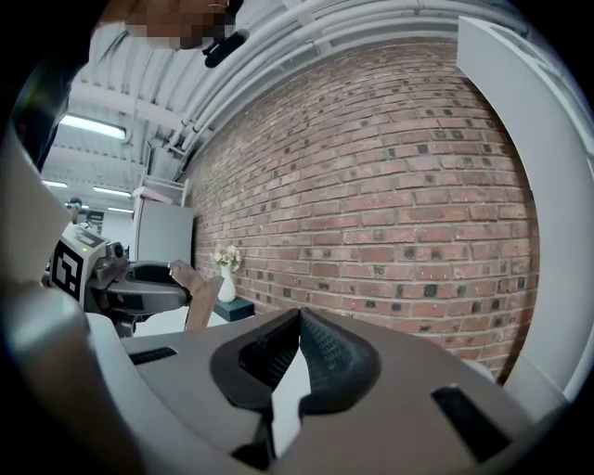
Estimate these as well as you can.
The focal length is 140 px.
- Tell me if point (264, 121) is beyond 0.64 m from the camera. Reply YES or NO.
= YES.
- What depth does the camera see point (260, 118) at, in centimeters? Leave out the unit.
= 89.2
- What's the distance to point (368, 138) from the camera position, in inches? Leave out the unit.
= 18.5
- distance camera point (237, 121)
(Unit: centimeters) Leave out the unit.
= 113.2
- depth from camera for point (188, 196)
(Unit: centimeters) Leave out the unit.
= 167.1
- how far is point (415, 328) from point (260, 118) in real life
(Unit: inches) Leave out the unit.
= 60.8
